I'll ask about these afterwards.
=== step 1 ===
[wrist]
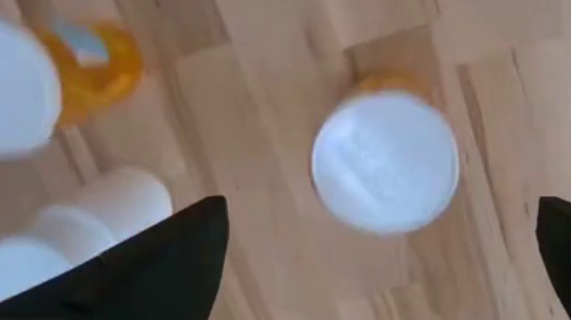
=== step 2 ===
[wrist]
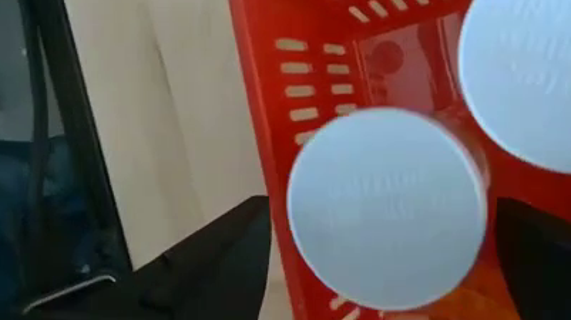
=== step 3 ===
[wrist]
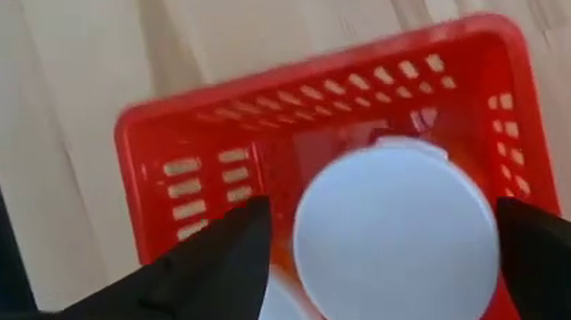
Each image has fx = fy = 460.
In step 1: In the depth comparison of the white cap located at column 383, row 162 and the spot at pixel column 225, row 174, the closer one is the white cap located at column 383, row 162.
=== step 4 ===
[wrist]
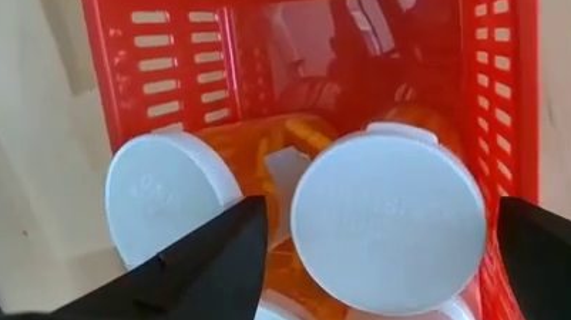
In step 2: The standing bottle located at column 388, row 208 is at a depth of 3 inches.
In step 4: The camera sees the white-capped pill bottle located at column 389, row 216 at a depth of 4 inches.
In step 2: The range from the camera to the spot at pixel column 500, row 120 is 3 inches.
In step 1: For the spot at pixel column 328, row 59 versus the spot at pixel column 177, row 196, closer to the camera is the spot at pixel column 328, row 59.
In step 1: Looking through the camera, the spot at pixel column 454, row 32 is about 7 inches away.
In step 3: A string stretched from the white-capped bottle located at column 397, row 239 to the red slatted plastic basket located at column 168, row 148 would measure 4 inches.
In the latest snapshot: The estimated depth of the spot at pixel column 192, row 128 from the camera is 6 inches.
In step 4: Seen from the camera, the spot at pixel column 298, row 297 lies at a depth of 5 inches.
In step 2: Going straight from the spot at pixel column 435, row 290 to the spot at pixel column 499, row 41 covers 2 inches.
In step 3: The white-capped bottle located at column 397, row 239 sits 4 inches from the camera.
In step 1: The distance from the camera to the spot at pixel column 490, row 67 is 7 inches.
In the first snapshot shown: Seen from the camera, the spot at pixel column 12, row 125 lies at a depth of 6 inches.
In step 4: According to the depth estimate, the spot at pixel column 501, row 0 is 4 inches from the camera.
